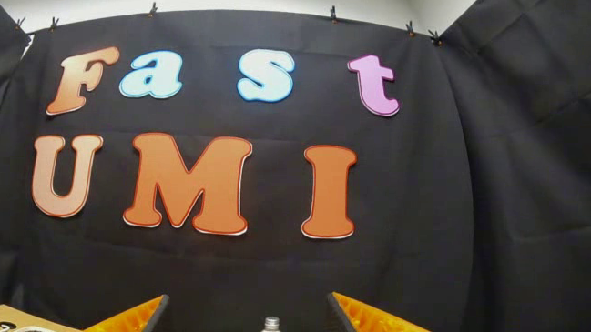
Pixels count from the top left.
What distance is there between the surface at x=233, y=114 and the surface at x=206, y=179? 283 mm
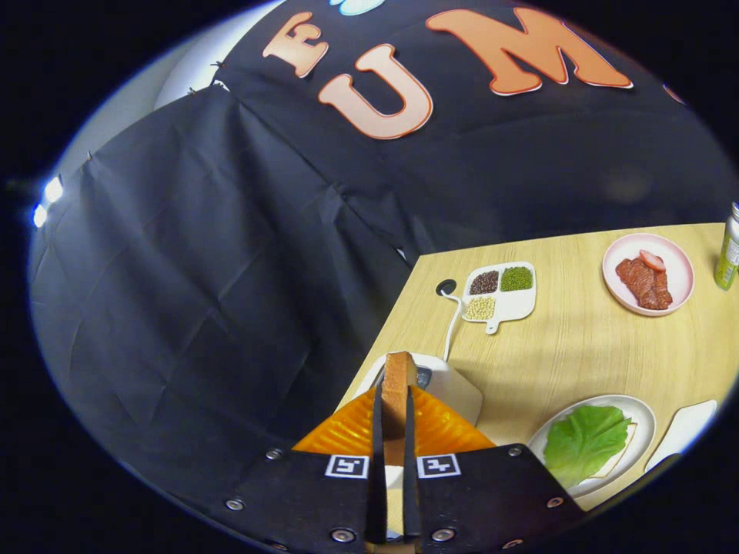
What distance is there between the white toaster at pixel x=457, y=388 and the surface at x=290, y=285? 768 mm
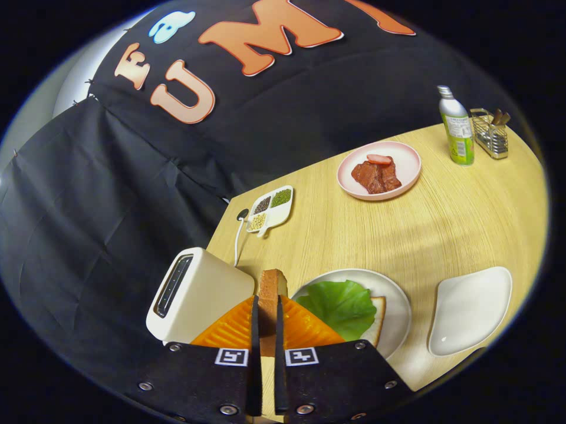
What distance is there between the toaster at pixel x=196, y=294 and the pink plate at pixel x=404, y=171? 502 mm
